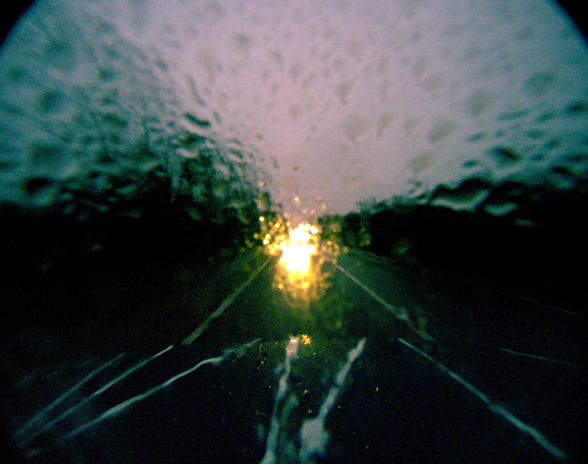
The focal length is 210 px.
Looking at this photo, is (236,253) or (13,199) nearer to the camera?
(13,199)

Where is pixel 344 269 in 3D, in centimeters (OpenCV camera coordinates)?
(215, 152, 900)

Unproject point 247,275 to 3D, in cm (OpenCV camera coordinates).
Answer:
(-201, 177, 877)

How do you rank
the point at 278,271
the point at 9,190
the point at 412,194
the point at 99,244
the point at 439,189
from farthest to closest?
the point at 412,194 → the point at 439,189 → the point at 99,244 → the point at 9,190 → the point at 278,271

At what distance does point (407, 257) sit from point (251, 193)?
5017 centimetres

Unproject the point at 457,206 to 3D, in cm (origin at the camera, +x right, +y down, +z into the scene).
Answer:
(962, -164, 1224)

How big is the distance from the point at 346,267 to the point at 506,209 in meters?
9.84

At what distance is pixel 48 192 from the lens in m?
10.6

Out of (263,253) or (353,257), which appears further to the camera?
(263,253)

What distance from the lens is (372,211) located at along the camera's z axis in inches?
2112

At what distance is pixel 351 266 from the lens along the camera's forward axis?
984 cm

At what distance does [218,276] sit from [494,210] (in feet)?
47.2

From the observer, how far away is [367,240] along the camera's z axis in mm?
27503

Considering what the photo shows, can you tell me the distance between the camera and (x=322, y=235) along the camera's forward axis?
75133mm

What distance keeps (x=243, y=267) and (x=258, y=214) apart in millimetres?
47855

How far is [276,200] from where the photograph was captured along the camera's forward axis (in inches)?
3101

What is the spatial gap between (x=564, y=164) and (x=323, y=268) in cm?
1884

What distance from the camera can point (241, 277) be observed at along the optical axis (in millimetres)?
8576

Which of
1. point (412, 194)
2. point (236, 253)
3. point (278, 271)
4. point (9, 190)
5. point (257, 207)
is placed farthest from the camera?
point (257, 207)

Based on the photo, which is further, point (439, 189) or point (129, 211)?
point (439, 189)

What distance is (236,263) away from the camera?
13.1m

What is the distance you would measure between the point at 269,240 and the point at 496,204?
36.0m

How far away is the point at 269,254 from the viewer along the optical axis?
56.1 ft
